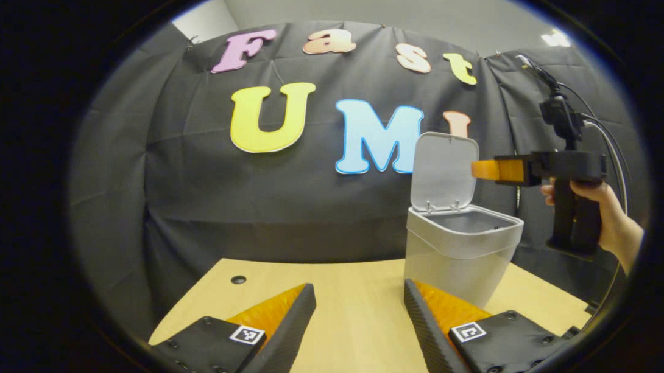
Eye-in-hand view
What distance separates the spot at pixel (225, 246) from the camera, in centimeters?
Roughly 69.9 cm.
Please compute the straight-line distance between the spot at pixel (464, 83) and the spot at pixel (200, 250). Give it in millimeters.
That's roughly 1562 mm.
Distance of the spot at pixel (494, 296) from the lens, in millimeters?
Estimated at 332 mm.
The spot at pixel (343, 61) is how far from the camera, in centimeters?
Estimated at 65.5 cm.
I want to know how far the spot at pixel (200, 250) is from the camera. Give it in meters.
Depth: 0.692 m.
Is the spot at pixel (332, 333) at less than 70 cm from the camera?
Yep.
